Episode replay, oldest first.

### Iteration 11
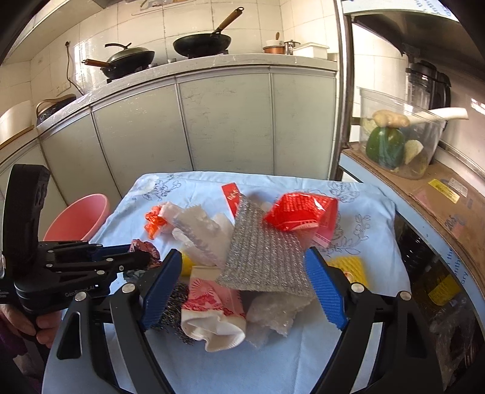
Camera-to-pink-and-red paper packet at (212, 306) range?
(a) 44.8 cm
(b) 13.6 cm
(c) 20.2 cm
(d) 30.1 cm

b

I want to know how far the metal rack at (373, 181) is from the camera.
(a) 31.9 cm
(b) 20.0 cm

a

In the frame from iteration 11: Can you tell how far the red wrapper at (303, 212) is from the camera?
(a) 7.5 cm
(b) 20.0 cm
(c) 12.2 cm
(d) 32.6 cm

b

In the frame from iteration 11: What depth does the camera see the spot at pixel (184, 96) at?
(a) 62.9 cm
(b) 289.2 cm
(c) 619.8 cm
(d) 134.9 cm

a


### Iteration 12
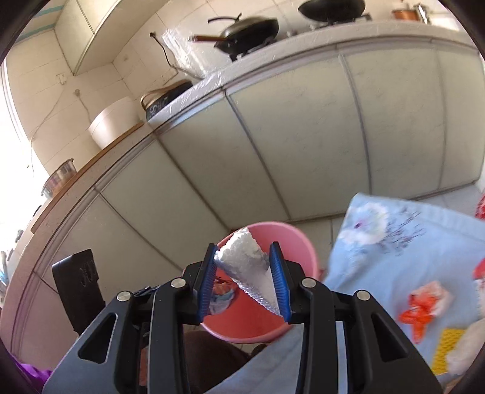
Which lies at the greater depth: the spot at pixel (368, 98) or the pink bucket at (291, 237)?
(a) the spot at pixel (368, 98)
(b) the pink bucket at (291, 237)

a

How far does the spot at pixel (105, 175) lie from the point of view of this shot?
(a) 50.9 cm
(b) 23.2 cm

a

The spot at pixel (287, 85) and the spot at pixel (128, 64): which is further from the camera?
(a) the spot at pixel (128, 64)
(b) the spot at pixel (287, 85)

a

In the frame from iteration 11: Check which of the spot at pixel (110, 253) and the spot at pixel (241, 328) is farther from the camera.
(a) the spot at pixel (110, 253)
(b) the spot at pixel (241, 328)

a


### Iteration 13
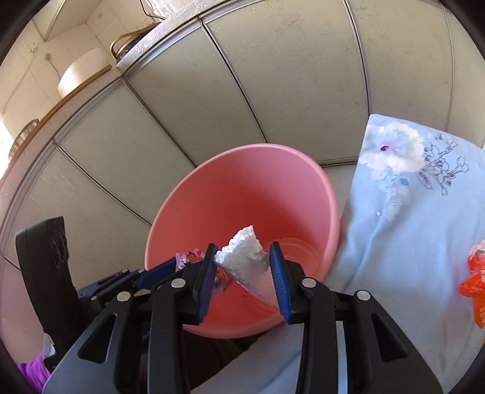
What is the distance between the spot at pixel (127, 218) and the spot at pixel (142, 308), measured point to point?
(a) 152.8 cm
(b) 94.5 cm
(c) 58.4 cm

c

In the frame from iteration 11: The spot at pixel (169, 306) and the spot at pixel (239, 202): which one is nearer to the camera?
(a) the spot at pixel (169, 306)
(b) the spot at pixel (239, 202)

a


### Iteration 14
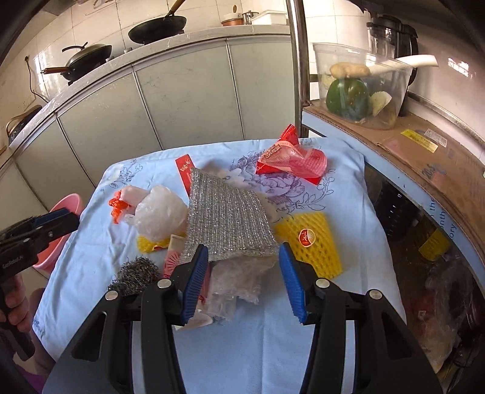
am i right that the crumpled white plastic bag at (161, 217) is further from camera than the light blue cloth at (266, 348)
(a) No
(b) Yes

b

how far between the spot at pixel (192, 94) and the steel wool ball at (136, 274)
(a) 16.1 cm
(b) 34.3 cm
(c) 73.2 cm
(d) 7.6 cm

c

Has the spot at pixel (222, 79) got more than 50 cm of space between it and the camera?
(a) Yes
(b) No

a

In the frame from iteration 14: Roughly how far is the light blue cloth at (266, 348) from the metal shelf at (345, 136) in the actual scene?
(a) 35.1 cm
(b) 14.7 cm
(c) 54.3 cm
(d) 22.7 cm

a


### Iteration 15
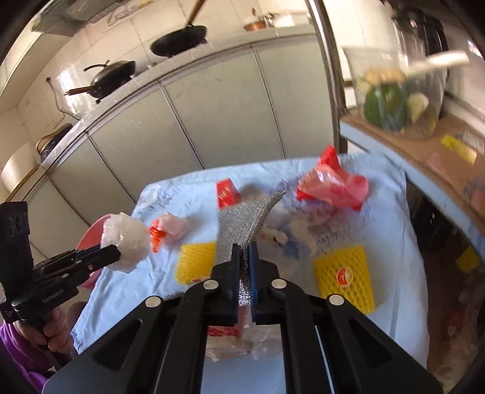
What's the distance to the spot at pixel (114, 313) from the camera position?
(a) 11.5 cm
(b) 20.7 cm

b

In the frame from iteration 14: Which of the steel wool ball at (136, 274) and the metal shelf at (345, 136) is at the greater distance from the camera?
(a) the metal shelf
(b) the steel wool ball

a

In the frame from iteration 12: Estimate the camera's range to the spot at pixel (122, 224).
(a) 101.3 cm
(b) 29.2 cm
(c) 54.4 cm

c


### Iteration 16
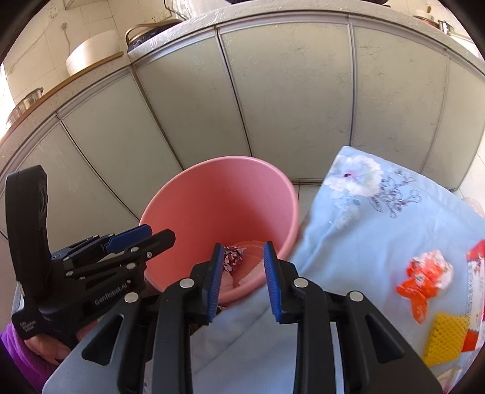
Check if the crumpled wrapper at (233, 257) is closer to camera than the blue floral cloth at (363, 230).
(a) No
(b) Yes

a

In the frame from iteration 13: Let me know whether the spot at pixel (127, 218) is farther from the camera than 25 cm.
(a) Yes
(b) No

a

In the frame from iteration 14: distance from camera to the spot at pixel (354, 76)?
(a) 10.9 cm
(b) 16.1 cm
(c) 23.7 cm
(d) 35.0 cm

c

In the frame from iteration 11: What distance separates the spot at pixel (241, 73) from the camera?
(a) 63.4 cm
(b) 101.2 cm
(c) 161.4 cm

a

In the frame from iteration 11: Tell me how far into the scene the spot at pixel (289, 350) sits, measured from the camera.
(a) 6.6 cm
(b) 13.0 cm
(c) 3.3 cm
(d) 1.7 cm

b

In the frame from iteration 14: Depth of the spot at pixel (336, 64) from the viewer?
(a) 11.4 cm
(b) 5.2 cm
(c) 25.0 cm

c

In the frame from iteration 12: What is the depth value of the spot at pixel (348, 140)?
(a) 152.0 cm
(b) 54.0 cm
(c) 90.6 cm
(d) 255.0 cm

b

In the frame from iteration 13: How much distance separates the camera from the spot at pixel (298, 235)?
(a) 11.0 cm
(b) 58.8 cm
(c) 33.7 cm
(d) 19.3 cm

c

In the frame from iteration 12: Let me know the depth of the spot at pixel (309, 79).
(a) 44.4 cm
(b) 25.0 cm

a

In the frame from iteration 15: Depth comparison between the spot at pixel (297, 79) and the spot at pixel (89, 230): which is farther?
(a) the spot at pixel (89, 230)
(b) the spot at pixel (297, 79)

b

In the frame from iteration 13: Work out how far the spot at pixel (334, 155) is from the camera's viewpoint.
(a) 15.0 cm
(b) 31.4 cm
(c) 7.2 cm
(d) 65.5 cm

d

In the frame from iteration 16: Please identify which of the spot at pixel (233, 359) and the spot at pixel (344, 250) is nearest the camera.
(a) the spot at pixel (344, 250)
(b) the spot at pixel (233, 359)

b

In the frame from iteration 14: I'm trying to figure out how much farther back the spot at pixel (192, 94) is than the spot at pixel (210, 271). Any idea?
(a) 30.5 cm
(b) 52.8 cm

b

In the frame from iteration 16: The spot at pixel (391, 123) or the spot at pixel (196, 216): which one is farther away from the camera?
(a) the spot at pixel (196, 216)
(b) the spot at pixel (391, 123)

b

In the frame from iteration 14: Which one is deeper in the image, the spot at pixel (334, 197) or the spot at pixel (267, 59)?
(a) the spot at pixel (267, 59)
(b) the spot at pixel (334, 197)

a

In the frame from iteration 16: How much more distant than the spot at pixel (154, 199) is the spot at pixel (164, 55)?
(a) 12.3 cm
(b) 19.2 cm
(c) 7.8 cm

b

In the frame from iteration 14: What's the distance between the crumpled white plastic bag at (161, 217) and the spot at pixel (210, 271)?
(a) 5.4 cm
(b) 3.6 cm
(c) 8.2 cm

c

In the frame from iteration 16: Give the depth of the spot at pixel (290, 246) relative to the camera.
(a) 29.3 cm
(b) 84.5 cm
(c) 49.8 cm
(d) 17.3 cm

d

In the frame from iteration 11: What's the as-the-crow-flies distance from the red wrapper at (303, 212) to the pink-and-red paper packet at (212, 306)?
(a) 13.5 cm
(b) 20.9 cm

a

